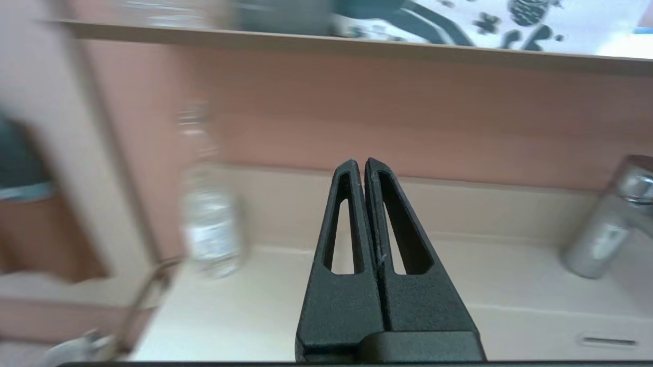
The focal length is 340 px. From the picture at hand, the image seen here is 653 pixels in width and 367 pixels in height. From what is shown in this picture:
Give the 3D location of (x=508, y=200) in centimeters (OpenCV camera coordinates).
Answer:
(24.1, 2.3, 44.9)

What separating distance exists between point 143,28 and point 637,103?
19.82 inches

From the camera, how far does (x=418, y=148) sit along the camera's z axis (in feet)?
1.44

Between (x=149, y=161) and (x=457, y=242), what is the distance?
452 millimetres

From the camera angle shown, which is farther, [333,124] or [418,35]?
[333,124]

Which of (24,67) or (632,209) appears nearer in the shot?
(632,209)

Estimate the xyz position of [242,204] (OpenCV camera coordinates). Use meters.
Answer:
(-0.123, 0.032, 0.505)

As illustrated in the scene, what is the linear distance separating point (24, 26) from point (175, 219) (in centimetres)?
30.8

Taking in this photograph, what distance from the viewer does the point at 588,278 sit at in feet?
1.37

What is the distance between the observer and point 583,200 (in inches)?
17.10

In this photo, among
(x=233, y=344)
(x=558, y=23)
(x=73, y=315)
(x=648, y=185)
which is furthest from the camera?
(x=73, y=315)

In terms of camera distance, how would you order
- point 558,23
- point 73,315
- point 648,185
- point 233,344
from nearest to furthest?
point 558,23
point 648,185
point 233,344
point 73,315

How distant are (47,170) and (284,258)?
362 millimetres

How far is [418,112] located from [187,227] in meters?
0.33

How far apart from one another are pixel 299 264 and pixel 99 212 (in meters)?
0.34

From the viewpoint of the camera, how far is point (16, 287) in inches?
29.76

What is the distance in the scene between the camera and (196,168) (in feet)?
1.32

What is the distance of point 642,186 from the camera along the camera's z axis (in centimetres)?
34.1

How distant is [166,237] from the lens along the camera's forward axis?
589 mm

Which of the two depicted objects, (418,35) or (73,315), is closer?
(418,35)

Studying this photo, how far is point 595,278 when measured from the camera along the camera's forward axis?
41.7 centimetres

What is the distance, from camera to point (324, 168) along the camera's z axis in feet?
1.54

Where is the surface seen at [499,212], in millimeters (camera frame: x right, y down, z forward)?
(235, 40, 461)
